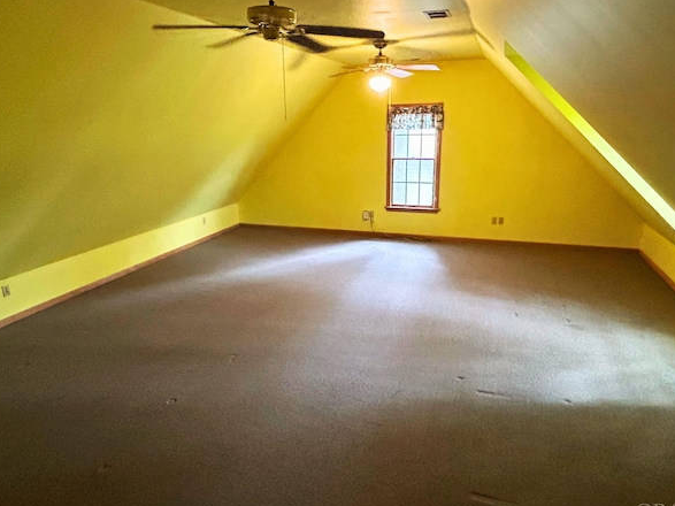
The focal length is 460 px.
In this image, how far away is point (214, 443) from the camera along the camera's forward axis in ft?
8.56

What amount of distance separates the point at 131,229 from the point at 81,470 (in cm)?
342

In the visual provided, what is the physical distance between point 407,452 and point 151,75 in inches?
121

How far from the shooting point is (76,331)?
397 centimetres

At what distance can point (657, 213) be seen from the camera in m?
3.98

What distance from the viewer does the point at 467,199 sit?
21.5 feet

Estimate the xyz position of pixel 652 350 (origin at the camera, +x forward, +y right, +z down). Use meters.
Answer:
(3.60, 2.42, 0.74)

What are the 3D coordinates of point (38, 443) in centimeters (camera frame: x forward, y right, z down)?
(261, -169, 107)

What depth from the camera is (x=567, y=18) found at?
1.74 meters

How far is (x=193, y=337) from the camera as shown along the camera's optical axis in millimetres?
3855

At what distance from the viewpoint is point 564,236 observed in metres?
6.30

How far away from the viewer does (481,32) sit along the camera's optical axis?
3.94 meters

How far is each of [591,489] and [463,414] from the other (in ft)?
2.45

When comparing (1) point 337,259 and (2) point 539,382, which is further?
(1) point 337,259

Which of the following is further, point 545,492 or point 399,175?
point 399,175

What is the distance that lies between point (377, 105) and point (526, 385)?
4.64m

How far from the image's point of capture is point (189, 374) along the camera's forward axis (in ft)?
10.8

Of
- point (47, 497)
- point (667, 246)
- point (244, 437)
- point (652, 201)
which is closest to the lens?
point (47, 497)

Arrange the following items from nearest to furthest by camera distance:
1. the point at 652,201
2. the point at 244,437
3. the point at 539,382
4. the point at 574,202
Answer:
1. the point at 244,437
2. the point at 539,382
3. the point at 652,201
4. the point at 574,202

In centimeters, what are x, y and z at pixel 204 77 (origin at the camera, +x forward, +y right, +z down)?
(394, -115, -151)

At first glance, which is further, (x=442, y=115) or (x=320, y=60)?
(x=442, y=115)

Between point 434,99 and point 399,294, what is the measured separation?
3.06m

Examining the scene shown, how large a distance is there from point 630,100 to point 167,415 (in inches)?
115
